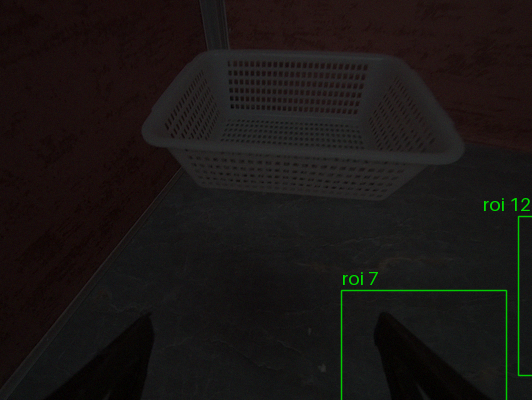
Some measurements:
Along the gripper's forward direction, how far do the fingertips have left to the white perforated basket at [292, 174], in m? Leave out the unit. 0.196
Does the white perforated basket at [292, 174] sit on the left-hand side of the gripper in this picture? No.
